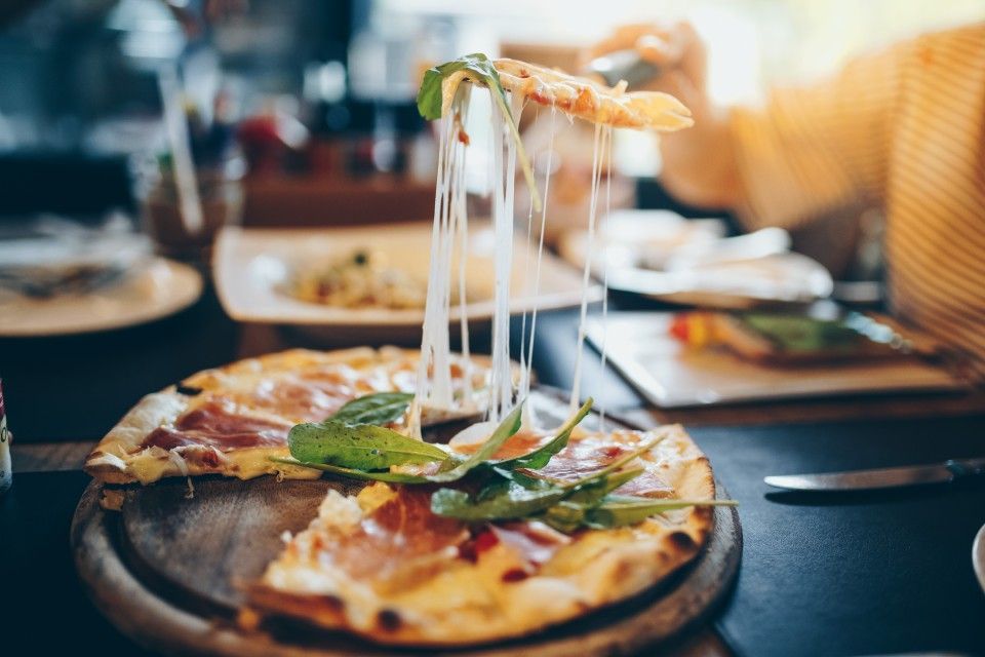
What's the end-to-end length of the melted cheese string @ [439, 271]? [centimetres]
16.4 cm.
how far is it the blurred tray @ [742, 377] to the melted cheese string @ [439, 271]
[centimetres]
21.3 cm.
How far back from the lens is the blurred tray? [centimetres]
61.2 cm.
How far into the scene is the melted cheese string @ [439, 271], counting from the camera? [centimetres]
49.7 cm.
